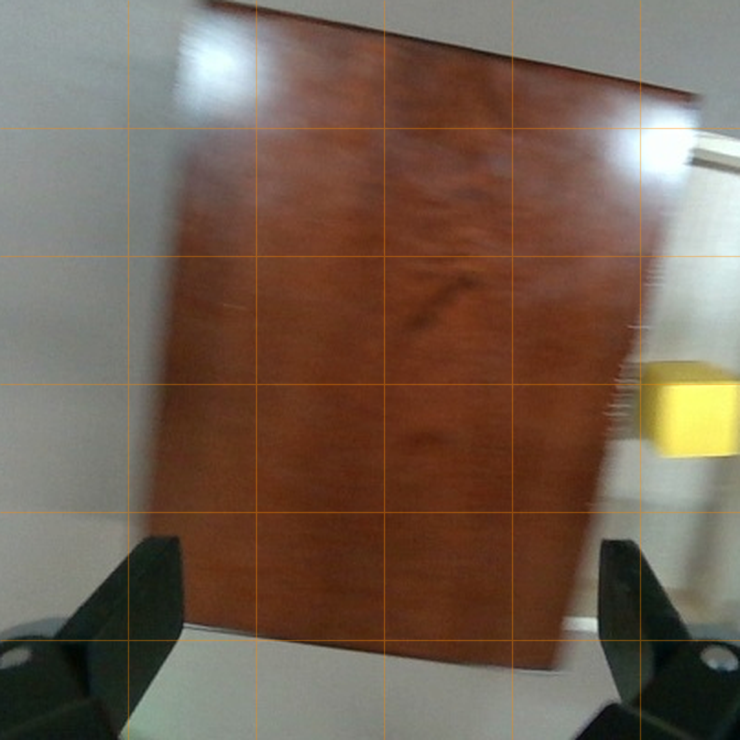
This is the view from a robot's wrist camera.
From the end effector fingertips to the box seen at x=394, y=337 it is 22.0 cm.
